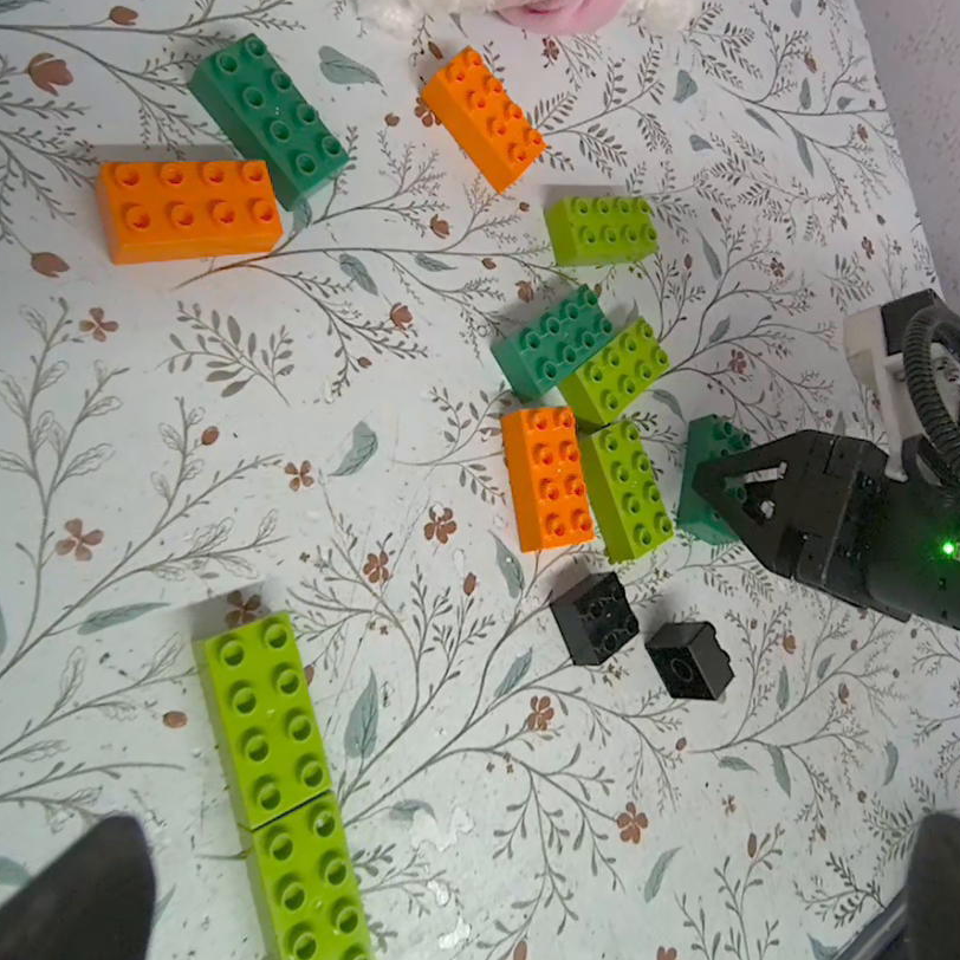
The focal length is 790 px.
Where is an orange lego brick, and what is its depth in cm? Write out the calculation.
Location: (175, 208)
Edges: (188, 162), (194, 258)
Size in pixels = √((194 − 188)² + (258 − 162)²) = 96 px
Actual size ≈ 3.7 cm
Depth = focal length × actual size / size in pixels = 790 × 3.7 / 96 = 30.4 cm
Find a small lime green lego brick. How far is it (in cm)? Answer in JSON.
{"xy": [601, 227], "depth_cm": 44.0}
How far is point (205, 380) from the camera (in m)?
0.32
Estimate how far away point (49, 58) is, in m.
0.31
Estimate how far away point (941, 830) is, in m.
0.09
